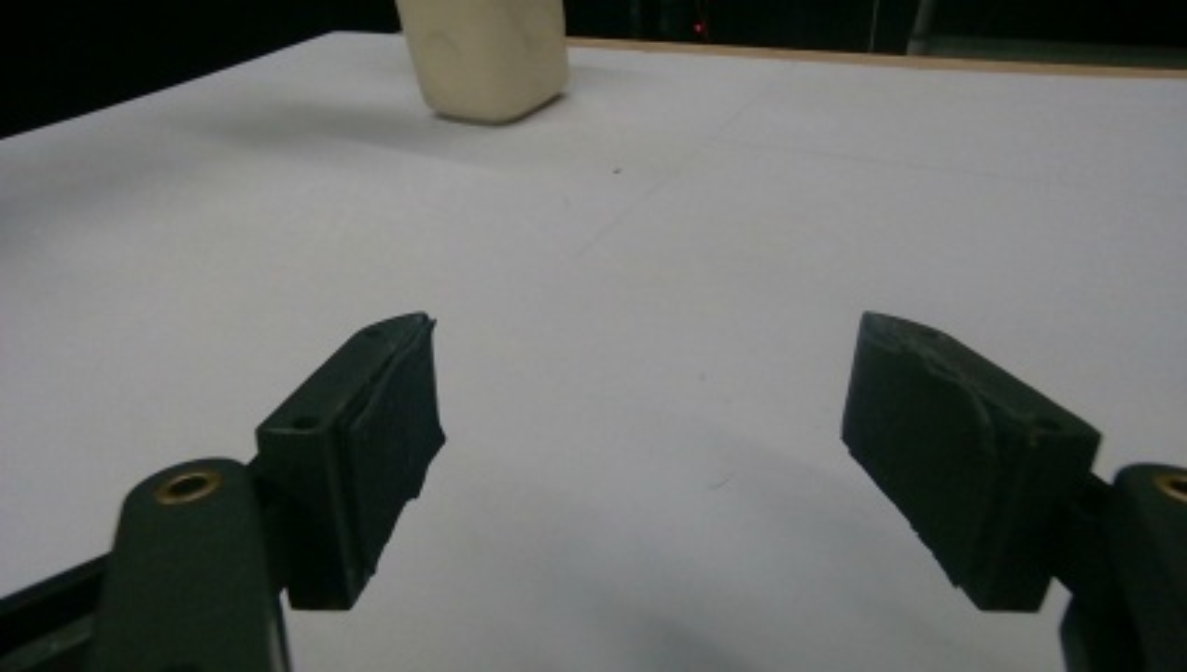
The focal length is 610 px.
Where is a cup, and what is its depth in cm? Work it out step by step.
Position in the image: (482, 57)
Endpoints: (412, 63), (566, 63)
Apparent span = 566 − 412 = 154 px
Actual span ≈ 9.6 cm
Distance = focal length × actual span ÷ apparent span = 610 × 9.6 ÷ 154 = 38.0 cm
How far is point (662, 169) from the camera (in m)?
0.31
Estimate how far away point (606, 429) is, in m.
0.18
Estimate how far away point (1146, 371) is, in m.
0.18
